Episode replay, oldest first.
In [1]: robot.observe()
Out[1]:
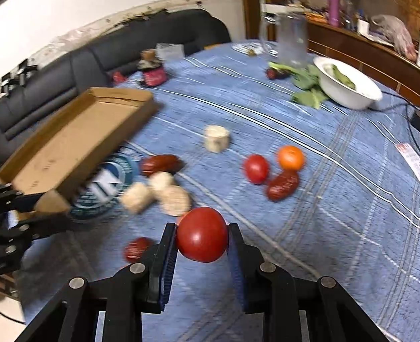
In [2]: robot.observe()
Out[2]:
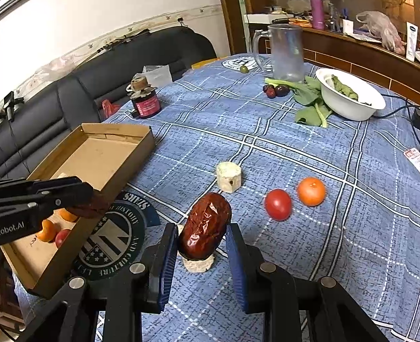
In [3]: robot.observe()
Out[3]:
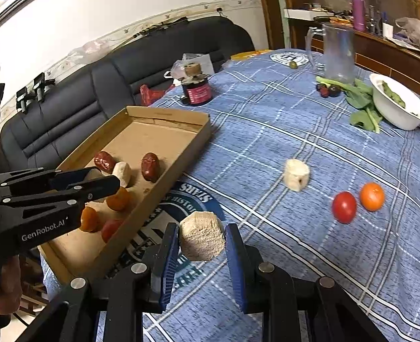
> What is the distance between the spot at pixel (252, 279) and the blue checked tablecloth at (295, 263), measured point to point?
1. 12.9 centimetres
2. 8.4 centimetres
1
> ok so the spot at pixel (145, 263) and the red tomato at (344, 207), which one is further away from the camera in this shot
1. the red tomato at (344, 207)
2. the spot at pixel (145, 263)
1
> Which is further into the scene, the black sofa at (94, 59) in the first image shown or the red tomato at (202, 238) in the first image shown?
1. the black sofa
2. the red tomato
1
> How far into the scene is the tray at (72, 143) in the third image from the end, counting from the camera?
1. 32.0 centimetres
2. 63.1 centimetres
1
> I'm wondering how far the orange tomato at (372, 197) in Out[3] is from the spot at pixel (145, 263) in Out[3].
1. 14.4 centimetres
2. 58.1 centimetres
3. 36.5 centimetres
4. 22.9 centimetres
4
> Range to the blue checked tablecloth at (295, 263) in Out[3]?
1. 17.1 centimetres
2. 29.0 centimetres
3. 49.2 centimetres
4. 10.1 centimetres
1
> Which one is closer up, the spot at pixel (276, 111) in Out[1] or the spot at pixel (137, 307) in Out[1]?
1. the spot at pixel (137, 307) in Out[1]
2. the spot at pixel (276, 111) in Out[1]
1
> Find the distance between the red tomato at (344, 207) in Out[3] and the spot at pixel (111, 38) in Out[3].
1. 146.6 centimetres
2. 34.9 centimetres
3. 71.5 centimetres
1
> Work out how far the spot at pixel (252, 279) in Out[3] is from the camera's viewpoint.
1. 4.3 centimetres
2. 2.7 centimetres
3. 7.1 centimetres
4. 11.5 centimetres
3
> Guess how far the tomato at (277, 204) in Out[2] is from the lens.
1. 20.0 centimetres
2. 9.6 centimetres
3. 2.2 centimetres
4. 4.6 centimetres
1
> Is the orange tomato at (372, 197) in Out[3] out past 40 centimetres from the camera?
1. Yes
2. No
2
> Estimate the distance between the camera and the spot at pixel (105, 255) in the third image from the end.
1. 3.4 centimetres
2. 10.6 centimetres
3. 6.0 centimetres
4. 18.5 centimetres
4
